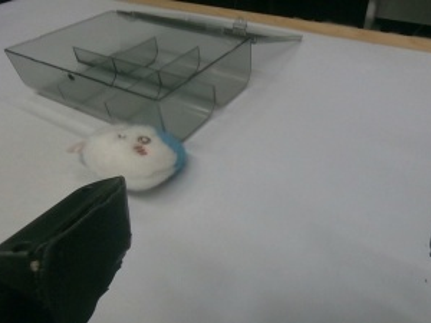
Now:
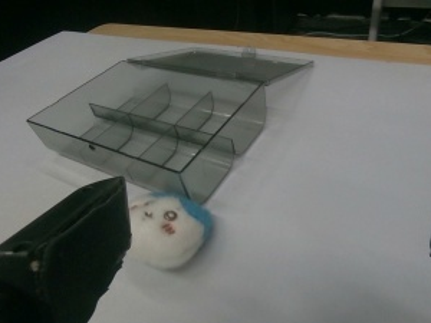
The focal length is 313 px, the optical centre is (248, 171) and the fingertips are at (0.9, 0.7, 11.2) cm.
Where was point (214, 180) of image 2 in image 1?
[193, 124]
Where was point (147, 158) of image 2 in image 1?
[124, 87]
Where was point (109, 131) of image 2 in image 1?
[92, 73]
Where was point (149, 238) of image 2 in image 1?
[119, 155]
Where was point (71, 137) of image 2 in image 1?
[50, 66]
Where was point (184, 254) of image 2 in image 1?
[154, 176]
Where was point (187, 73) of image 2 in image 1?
[175, 28]
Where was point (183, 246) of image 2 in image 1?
[153, 167]
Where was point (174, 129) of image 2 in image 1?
[157, 75]
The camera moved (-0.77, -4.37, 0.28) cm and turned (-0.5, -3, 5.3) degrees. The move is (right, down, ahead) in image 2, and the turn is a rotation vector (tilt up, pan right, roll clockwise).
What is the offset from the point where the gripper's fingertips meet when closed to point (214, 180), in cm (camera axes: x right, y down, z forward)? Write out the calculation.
Match in image 1: (193, 124)
Lens distortion: small
With the camera's turn undone = (193, 124) rotated by (0.5, 3, -5.3) degrees = (205, 126)
Shift in y = 126 − 180 = -54 px
Pixels from centre = 126 − 171 = -45 px
Depth = (focal length × move down − pixels from centre × move ahead) ÷ shift = (313 × (-4.37) − (-45) × 0.28) ÷ (-54) = (-1367.81 − (-12.6)) ÷ (-54) = -1355.21 ÷ (-54) = 25.1 cm
Right of the camera = (x − centre x) × depth ÷ focal length = (214 − 248) × 25.1 ÷ 313 = -2.7 cm
Down from the camera = (y − centre y) × depth ÷ focal length = (180 − 171) × 25.1 ÷ 313 = 0.7 cm
Offset = (right, down, depth) − fingertips = (-2.7, 0.7, 25.1) − (0.9, 0.7, 11.2) = (-3.6, 0.0, 13.9) cm
Between the fingers? no
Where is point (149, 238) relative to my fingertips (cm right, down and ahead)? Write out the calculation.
Match in image 1: (119, 155)
Lens distortion: small
With the camera's turn undone = (119, 155) rotated by (0.5, 3, -5.3) degrees = (137, 164)
Shift in y = 164 − 238 = -74 px
Pixels from centre = 164 − 171 = -7 px
Depth = (focal length × move down − pixels from centre × move ahead) ÷ shift = (313 × (-4.37) − (-7) × 0.28) ÷ (-74) = (-1367.81 − (-1.96)) ÷ (-74) = -1365.85 ÷ (-74) = 18.5 cm
Right of the camera = (x − centre x) × depth ÷ focal length = (149 − 248) × 18.5 ÷ 313 = -5.9 cm
Down from the camera = (y − centre y) × depth ÷ focal length = (238 − 171) × 18.5 ÷ 313 = 4.0 cm
Offset = (right, down, depth) − fingertips = (-5.9, 4.0, 18.5) − (0.9, 0.7, 11.2) = (-6.8, 3.3, 7.3) cm
Between the fingers? no
